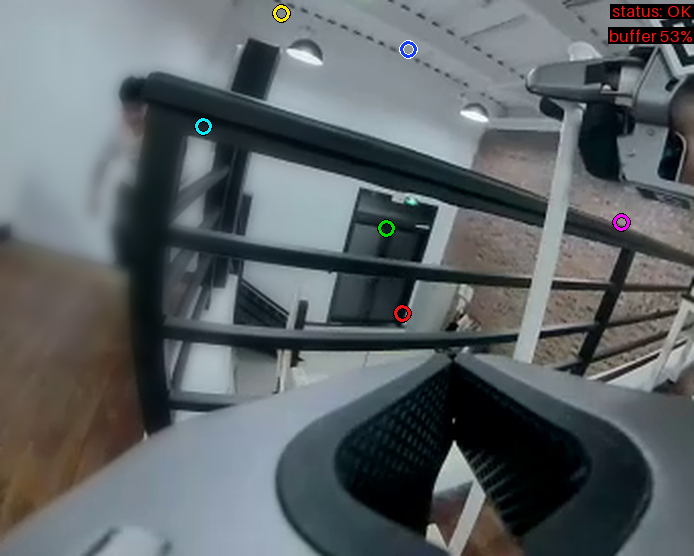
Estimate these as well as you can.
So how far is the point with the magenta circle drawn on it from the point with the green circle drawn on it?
15.7 feet
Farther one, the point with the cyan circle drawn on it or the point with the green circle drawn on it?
The point with the green circle drawn on it
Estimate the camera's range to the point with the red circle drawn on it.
26.3 feet
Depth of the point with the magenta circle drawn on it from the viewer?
10.1 feet
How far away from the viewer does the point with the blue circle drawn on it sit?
15.1 feet
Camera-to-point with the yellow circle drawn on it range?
14.0 feet
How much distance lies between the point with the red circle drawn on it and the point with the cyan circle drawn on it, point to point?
25.7 feet
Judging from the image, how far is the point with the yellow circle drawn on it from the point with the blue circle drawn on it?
7.9 feet
